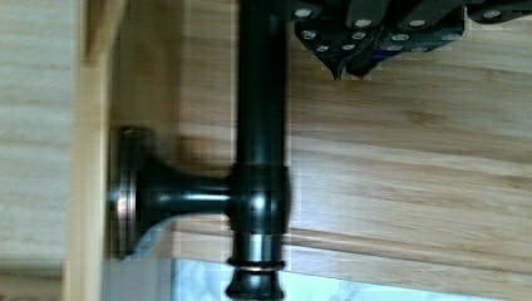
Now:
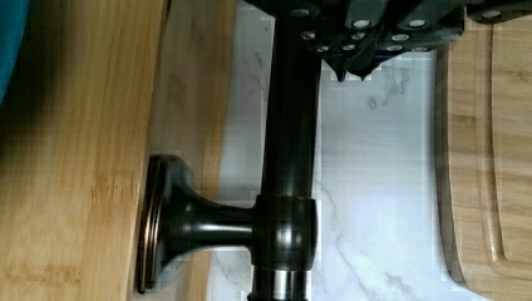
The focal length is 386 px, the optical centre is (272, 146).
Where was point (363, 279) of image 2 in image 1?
out of view
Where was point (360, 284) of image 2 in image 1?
out of view
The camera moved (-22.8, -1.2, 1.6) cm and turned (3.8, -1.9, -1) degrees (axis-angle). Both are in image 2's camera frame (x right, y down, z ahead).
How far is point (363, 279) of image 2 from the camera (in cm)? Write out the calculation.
In image 1: out of view, so can't triangulate
Depth by eye: about 21.1 cm
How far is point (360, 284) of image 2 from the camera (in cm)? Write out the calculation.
In image 1: out of view, so can't triangulate
Depth by eye: about 21.1 cm
